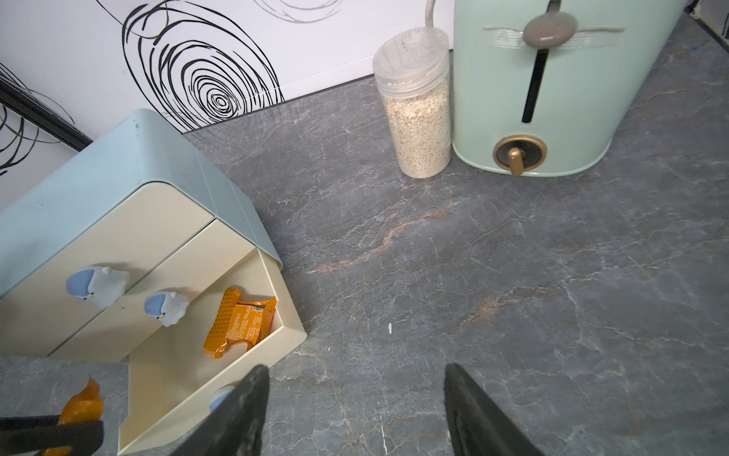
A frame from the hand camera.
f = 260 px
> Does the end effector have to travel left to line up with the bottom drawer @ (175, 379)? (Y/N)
Y
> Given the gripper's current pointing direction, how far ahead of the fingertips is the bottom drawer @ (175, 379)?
12.0cm
